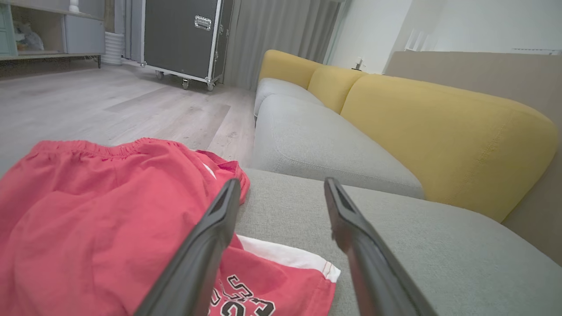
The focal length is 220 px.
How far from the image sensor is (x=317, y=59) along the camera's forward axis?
3.363 m

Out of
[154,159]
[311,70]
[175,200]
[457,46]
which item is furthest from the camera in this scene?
[311,70]

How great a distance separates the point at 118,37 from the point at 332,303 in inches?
130.67

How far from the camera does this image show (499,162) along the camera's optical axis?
62.3 cm

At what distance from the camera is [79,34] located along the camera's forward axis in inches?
70.93

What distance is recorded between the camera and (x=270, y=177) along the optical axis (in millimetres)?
410

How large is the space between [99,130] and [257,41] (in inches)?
106.90

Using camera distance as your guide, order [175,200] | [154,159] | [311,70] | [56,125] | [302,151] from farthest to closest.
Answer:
[311,70], [56,125], [302,151], [154,159], [175,200]

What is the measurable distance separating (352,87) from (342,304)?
1595 mm

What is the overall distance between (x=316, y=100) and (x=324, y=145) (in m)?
1.224

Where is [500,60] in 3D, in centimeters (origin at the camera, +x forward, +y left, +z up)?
(89.2, -96.6, 47.3)

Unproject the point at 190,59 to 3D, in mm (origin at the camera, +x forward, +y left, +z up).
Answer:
(2226, 952, 1134)

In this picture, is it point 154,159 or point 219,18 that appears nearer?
point 154,159

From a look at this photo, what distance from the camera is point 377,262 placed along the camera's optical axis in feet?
0.208

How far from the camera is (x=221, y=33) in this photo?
2.375 meters

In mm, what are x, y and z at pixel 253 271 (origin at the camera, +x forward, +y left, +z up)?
(195, 26, -95)

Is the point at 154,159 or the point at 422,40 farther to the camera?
the point at 422,40

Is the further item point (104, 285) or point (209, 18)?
point (209, 18)

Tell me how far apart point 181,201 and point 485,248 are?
50.8 cm

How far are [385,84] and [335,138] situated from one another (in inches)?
25.28

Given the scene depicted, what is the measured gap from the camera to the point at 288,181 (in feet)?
1.358

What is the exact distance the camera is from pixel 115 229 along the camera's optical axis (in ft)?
0.497

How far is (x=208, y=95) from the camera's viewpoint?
7.870 feet
